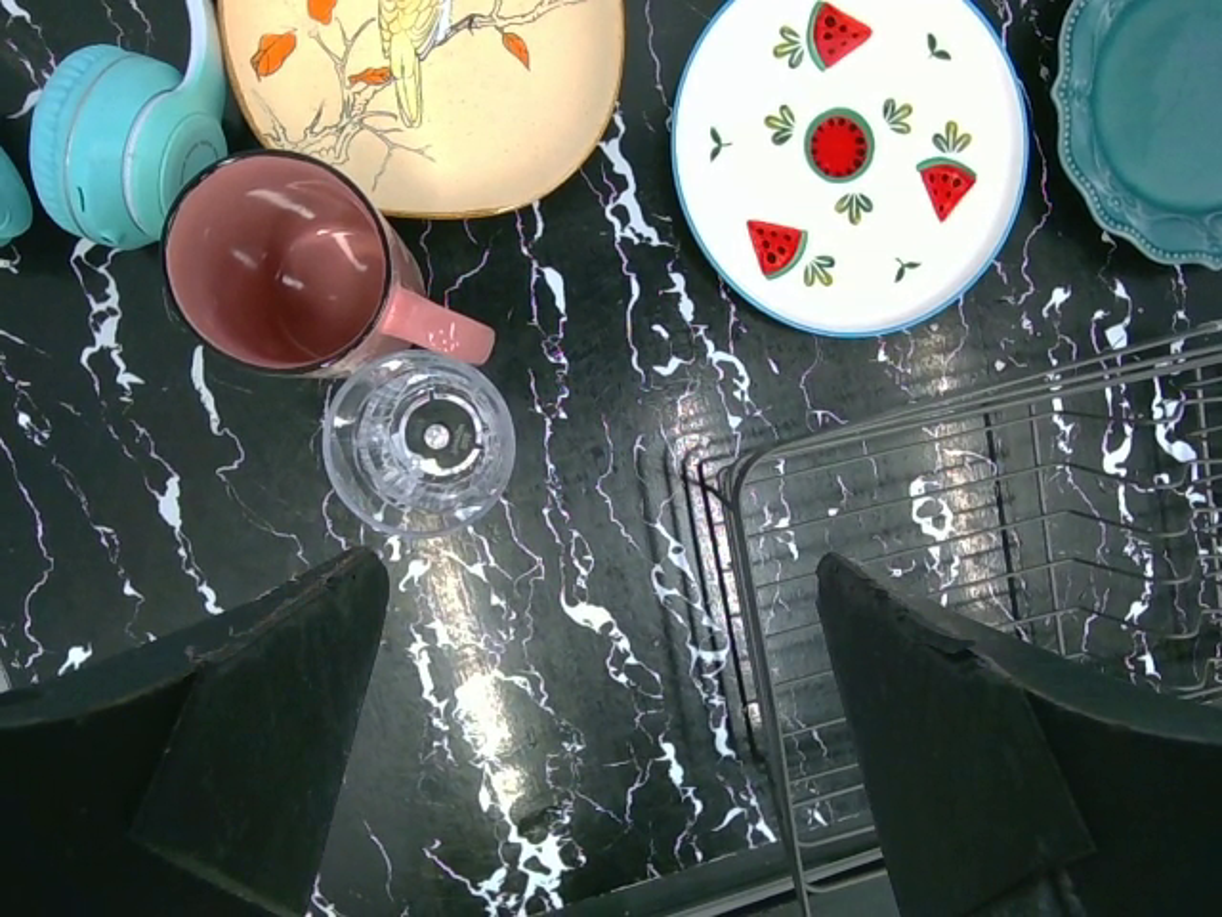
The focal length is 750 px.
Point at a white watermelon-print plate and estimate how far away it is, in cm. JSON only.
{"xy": [850, 151], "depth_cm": 42.0}
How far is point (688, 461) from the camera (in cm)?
43.5
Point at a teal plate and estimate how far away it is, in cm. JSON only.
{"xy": [1138, 81], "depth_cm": 43.5}
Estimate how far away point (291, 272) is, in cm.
38.7
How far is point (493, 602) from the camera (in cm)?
43.0
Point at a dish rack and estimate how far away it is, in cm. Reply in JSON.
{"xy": [1045, 505], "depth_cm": 46.5}
